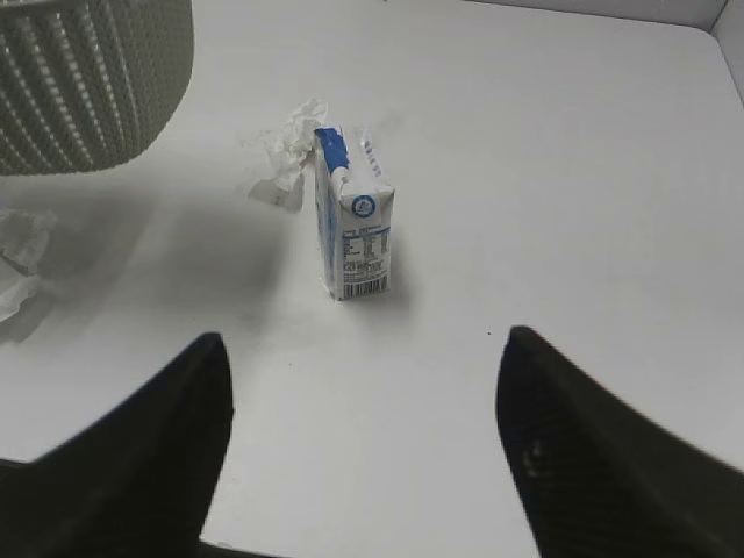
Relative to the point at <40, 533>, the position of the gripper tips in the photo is higher.
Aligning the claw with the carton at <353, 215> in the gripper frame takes 5 mm left and 38 mm down.
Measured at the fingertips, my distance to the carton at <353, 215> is 207 mm.
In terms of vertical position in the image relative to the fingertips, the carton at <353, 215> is further up.
